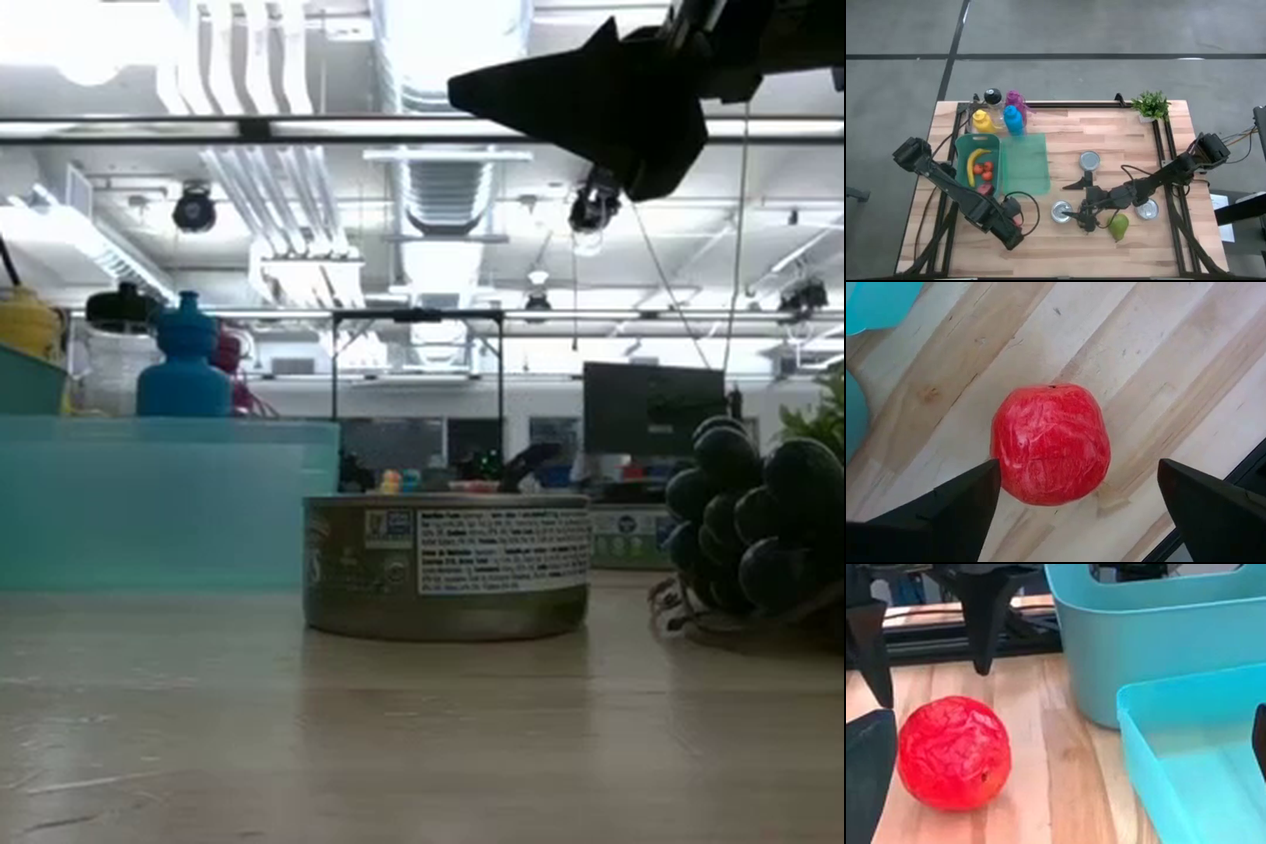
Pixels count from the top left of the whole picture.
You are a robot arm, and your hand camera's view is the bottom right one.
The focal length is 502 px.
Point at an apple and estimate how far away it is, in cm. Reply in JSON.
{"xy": [954, 751], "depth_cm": 32.4}
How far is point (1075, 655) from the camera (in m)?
0.398
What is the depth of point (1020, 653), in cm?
57.0
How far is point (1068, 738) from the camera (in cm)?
42.7
